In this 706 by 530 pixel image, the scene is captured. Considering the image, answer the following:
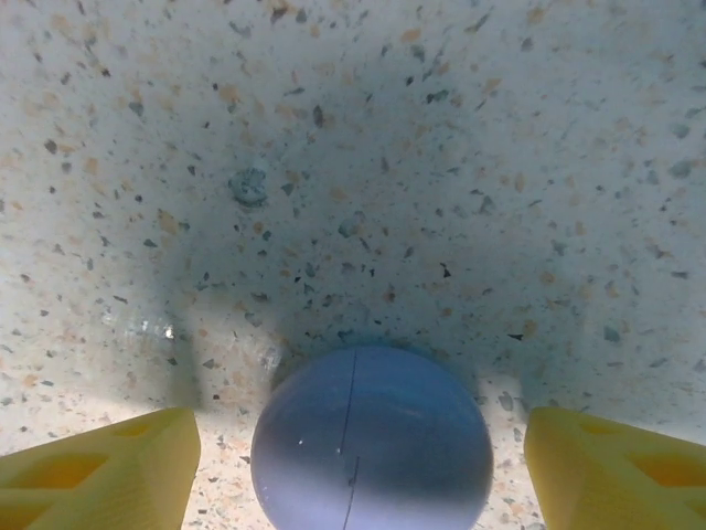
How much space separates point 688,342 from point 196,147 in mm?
110

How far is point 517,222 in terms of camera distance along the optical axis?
85 millimetres

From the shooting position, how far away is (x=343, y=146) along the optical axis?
8.3 centimetres

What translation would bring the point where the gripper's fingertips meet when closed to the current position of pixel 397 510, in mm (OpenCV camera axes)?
(7, 12, -11)

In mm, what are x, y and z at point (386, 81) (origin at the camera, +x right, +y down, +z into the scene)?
(6, -35, 79)

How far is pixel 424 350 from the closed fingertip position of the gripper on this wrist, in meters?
0.02

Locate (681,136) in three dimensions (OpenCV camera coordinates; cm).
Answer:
(6.1, -2.5, 7.9)

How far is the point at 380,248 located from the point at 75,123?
0.07 metres

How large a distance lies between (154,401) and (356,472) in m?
0.05

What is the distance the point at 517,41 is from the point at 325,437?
0.263 ft

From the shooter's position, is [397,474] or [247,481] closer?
[397,474]

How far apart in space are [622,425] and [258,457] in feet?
0.23

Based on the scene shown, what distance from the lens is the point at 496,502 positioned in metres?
0.11

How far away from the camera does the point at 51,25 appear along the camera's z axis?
0.258 feet

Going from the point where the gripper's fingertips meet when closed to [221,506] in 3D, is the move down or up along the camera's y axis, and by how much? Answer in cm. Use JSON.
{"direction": "down", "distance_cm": 2.6}

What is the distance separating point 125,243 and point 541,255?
0.283ft

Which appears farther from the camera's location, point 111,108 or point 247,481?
point 247,481

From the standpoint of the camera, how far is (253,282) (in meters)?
0.09

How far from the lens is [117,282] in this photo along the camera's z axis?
0.09 metres

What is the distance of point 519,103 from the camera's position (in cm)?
7.9

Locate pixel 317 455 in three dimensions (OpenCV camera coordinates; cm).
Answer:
(-0.7, 3.5, 8.2)

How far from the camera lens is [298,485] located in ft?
0.27

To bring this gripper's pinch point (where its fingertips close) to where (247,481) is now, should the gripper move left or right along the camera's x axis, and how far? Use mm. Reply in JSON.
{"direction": "left", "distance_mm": 28}

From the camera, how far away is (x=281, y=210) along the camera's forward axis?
87mm
